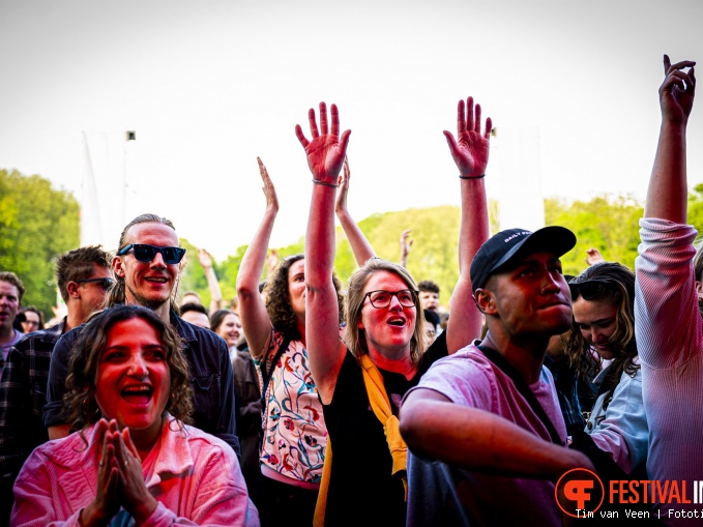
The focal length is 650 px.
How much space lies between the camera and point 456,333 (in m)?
3.14

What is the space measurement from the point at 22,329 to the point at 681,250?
893cm

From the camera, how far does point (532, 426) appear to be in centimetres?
214

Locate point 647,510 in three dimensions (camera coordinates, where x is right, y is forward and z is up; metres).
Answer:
(1.01, 2.23, -0.85)

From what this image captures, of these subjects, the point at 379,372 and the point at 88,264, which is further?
the point at 88,264

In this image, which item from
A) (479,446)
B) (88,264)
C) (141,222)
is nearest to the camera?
(479,446)

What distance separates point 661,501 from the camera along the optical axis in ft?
7.98

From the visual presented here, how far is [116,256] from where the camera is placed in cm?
363

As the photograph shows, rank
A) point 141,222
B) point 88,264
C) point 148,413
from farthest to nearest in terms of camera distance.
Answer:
point 88,264
point 141,222
point 148,413

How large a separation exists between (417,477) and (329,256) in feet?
3.85

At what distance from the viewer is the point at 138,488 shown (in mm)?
2151

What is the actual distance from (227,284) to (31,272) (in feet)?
61.0

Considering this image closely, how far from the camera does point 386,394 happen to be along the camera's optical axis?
3086 mm

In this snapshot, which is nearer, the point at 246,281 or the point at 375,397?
the point at 375,397

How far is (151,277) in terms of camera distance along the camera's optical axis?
11.3 ft

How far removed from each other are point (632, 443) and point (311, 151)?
1953 millimetres

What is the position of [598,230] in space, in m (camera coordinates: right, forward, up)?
(13.62, 35.93, 1.82)

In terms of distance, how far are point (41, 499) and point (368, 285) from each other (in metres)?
1.82

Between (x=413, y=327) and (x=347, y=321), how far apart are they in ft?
1.22

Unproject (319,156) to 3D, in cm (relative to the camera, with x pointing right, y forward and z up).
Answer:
(-15, 315, 52)

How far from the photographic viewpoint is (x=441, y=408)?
5.79 ft

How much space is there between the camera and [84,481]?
2.37 metres

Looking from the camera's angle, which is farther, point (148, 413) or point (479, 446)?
point (148, 413)
